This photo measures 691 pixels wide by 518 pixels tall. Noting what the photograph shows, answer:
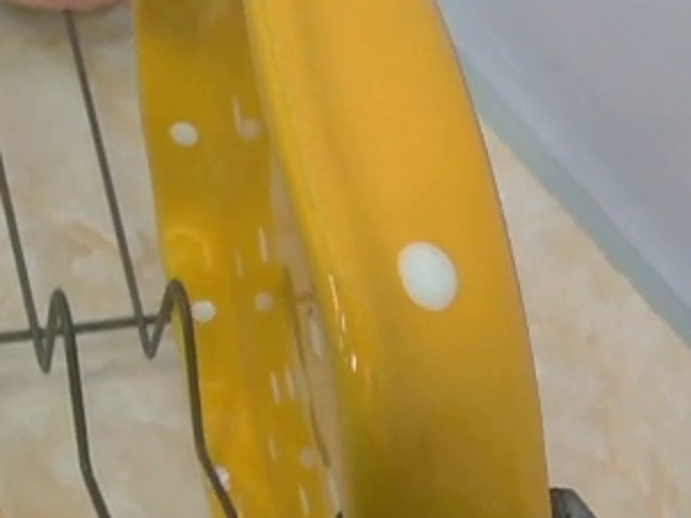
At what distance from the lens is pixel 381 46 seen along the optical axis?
10.8 cm

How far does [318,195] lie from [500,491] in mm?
35

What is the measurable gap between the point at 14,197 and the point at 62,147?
0.026 metres

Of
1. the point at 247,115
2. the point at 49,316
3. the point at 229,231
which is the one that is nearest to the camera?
the point at 247,115

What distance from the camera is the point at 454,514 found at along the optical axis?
96 mm

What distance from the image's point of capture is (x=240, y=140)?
241 millimetres

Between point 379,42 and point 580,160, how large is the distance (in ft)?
1.190

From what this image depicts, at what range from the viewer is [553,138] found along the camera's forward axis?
457mm

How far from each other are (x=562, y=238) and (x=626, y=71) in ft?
0.247

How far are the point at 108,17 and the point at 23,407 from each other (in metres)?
0.153

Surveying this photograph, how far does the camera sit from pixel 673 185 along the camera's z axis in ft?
1.414

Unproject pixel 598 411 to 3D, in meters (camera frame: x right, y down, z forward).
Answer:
(0.104, 0.062, 0.394)

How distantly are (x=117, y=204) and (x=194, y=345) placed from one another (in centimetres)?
10.6

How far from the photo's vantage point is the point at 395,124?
4.09 inches

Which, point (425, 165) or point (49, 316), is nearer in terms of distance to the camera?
point (425, 165)

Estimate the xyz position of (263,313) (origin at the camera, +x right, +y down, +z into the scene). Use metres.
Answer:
(-0.020, 0.014, 0.253)

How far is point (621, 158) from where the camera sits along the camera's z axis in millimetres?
443

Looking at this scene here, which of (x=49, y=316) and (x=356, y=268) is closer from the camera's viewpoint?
(x=356, y=268)

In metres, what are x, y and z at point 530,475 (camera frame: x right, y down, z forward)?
(0.019, 0.023, 0.101)

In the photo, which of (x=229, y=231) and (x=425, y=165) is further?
(x=229, y=231)

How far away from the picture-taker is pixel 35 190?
352 millimetres

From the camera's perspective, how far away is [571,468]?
37.7 cm

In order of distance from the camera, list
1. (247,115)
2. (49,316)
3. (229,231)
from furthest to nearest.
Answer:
(49,316), (229,231), (247,115)
